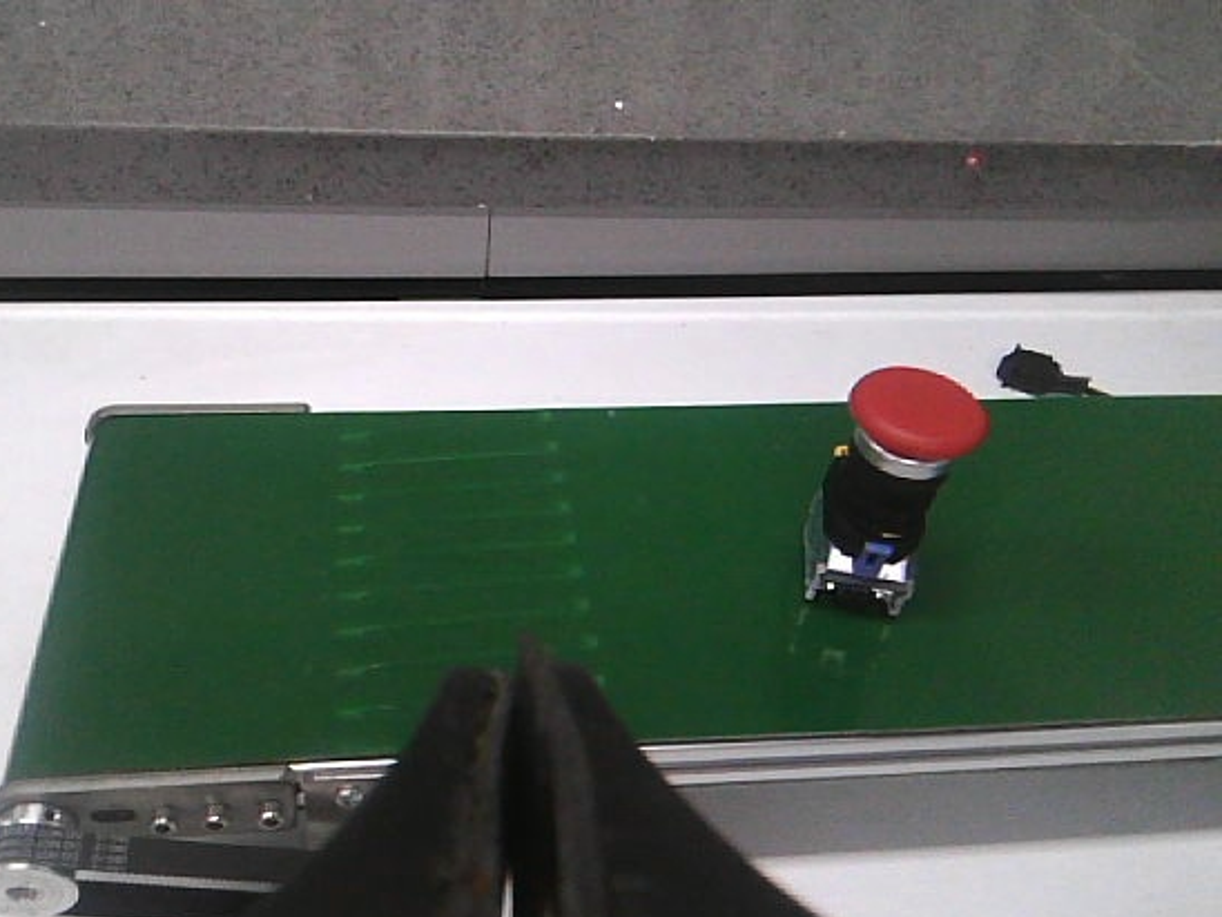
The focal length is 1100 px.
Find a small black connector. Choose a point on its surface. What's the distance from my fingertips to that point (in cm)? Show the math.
Where the fingertips would meet: at (506, 803), depth ≈ 11.6 cm
Small black connector: at (1026, 369), depth ≈ 55.7 cm
Forward = object depth - fingertip depth = 55.7 - 11.6 = 44.1 cm
Right of the fingertips ≈ 26.0 cm
Down from the fingertips ≈ -9.4 cm
Distance = √(forward² + right² + down²) = √(44.1² + 26.0² + (-9.4)²) = 52.0 cm
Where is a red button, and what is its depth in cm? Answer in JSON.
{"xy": [913, 411], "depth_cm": 32.2}
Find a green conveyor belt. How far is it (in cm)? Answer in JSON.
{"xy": [277, 578], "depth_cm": 35.4}
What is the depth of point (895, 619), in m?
0.357
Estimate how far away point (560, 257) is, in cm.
58.3
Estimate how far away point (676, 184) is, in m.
0.548
